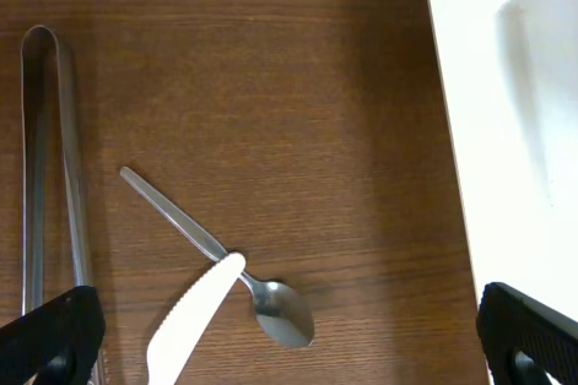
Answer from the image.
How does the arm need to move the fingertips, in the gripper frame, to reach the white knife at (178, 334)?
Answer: The white knife at (178, 334) is 6.2 centimetres left, 10.6 centimetres down and 8.3 centimetres forward.
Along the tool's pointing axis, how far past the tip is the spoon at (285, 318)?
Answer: About 8.3 centimetres, forward only.
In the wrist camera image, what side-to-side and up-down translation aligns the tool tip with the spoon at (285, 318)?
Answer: 0.4 centimetres left and 9.3 centimetres down, roughly.
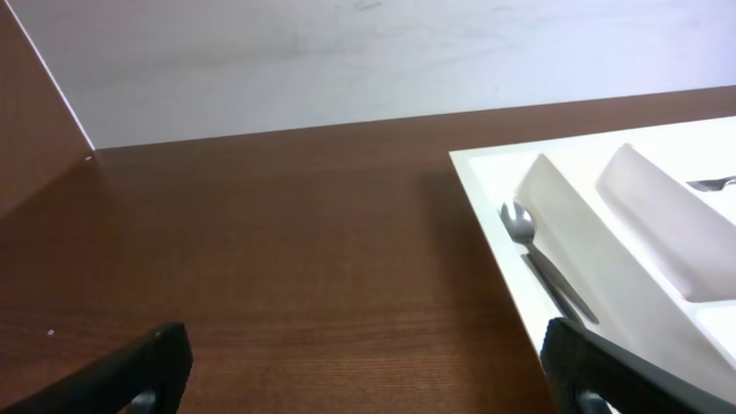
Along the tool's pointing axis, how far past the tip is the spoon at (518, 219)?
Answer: About 23.6 centimetres, forward only.
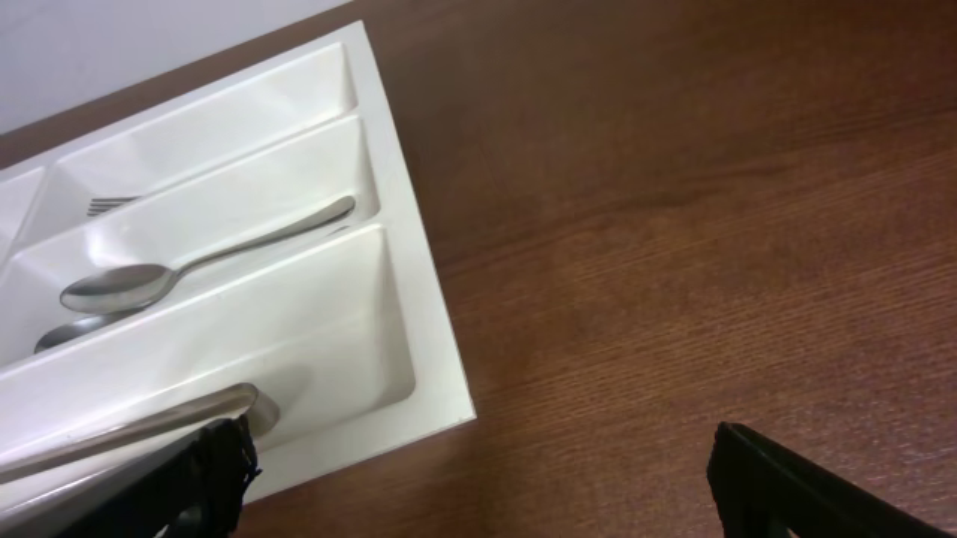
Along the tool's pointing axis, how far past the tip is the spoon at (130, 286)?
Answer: About 20.1 centimetres, forward only.
